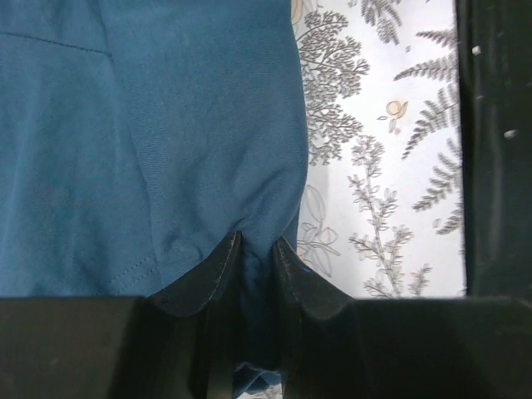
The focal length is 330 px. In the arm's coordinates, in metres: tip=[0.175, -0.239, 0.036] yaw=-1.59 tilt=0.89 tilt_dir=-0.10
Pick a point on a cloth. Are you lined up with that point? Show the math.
Cloth: pixel (154, 130)
Spot straight below the gripper: (256, 241)
Gap right in the image ≈ -0.048 m
Gap up in the image ≈ 0.051 m
Image right, in the arm's axes = (cos(yaw), sin(yaw)) = (cos(-1.59), sin(-1.59)) = (-0.019, -1.000)
Image up, in the arm's axes = (-sin(yaw), cos(yaw)) = (1.000, -0.019)
Move = gap right × image right + gap up × image up = -0.048 × (-0.019, -1.000) + 0.051 × (1.000, -0.019) = (0.052, 0.047) m
New position = tip + move = (0.175, -0.239) + (0.052, 0.047) = (0.227, -0.192) m
Length of the move = √(0.052² + 0.047²) = 0.070 m
Lined up (within 0.02 m)? 0.070 ≥ 0.02, so no
